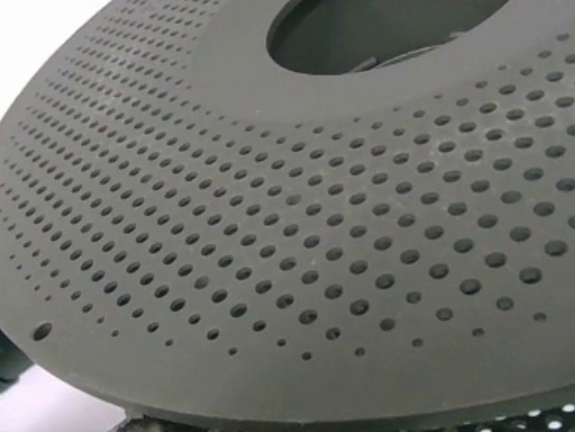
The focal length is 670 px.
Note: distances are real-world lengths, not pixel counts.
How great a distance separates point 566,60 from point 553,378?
5.8 cm

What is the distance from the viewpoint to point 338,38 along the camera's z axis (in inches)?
6.48

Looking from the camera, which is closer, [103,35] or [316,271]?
[316,271]

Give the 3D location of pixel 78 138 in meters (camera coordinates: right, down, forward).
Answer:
(-0.048, -0.018, 0.151)

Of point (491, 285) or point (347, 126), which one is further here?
point (347, 126)

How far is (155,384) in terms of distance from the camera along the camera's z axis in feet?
0.30

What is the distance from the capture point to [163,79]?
0.515 feet

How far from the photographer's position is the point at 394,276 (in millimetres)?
90

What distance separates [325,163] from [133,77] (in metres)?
0.07

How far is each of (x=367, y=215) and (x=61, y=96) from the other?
105 millimetres

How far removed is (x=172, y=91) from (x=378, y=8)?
0.05m

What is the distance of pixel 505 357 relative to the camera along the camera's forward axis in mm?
76

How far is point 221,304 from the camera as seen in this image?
98mm

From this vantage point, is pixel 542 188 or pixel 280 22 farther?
pixel 280 22

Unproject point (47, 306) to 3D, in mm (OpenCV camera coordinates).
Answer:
(-41, 15, 112)

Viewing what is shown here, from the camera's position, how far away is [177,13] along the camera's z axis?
0.18m

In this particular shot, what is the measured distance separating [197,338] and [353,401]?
0.03 meters

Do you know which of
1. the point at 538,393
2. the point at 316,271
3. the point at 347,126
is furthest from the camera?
the point at 347,126

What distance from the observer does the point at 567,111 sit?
100 millimetres

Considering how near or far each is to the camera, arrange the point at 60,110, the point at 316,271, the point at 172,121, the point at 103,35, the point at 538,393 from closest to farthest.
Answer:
the point at 538,393
the point at 316,271
the point at 172,121
the point at 60,110
the point at 103,35

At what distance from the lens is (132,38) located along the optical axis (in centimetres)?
18.1

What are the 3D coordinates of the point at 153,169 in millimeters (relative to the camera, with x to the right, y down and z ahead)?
(-26, -9, 130)

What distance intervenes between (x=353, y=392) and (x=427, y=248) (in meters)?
0.02
